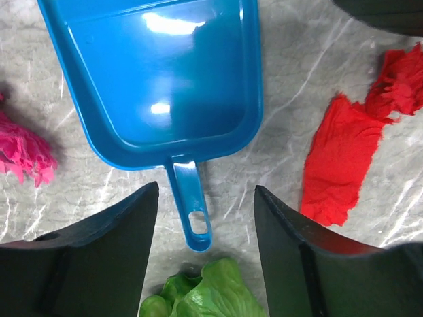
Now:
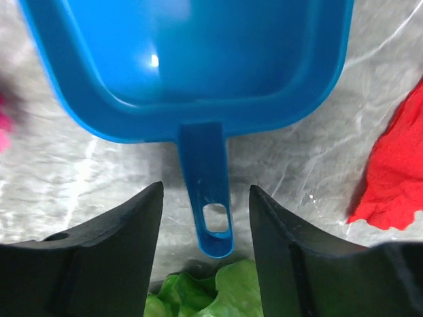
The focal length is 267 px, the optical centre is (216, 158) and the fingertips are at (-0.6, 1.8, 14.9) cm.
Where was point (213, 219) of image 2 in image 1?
[196, 223]
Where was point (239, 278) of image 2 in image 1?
[221, 270]
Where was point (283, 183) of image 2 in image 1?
[246, 195]
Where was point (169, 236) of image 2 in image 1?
[167, 243]
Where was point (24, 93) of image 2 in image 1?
[64, 143]
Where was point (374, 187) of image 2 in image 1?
[309, 192]
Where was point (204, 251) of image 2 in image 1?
[191, 248]
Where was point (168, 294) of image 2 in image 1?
[169, 293]
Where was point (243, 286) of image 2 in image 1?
[224, 276]
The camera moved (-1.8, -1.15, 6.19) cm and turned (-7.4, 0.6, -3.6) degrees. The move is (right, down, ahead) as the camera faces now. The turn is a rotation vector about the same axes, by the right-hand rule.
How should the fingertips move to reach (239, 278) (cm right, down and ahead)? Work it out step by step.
Match in image 1: (221, 270)
Lens distortion: small
Corrected for the turn = (221, 270) rotated by (7.4, -0.6, 3.6) degrees = (212, 231)
Shift in y = 231 - 278 = -47 px
Pixels from centre = 231 - 158 = 73 px
Depth = (focal length × move down - pixels from centre × move ahead) / shift = (267 × (-1.15) - 73 × 6.19) / (-47) = (-307.05 - 451.87) / (-47) = -758.92 / (-47) = 16.1 cm
Right of the camera = (x - centre x) × depth / focal length = (239 - 216) × 16.1 / 267 = 1.4 cm
Down from the camera = (y - centre y) × depth / focal length = (278 - 158) × 16.1 / 267 = 7.2 cm
Offset = (right, down, depth) - fingertips = (1.4, 7.2, 16.1) - (-0.6, 1.8, 14.9) = (2.0, 5.4, 1.2) cm
Between the fingers? no
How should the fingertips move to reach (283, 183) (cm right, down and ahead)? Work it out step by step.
Match in image 1: (246, 195)
Lens distortion: small
Corrected for the turn = (246, 195) rotated by (7.4, -0.6, 3.6) degrees = (242, 162)
Shift in x = 242 - 283 = -41 px
Pixels from centre = 242 - 216 = 26 px
Depth = (focal length × move right - pixels from centre × move ahead) / shift = (267 × (-1.8) - 26 × 6.19) / (-41) = (-480.6 - 160.94) / (-41) = -641.54 / (-41) = 15.6 cm
Right of the camera = (x - centre x) × depth / focal length = (283 - 216) × 15.6 / 267 = 3.9 cm
Down from the camera = (y - centre y) × depth / focal length = (183 - 158) × 15.6 / 267 = 1.5 cm
Offset = (right, down, depth) - fingertips = (3.9, 1.5, 15.6) - (-0.6, 1.8, 14.9) = (4.5, -0.3, 0.7) cm
Between the fingers? maybe
